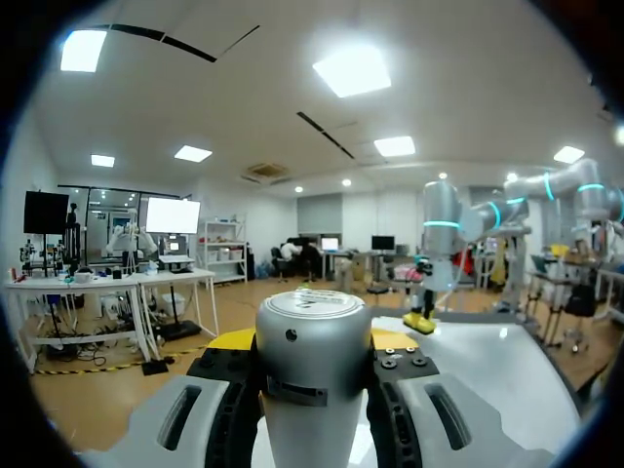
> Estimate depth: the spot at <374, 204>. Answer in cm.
It's about 526.9 centimeters away.
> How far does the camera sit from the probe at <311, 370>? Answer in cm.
Somewhere near 7.1 centimeters.
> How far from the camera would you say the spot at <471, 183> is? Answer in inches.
I'd say 152.8 inches.
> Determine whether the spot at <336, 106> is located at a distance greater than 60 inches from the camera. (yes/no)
yes
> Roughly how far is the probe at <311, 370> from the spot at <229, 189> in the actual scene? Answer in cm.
About 552.8 centimeters apart.
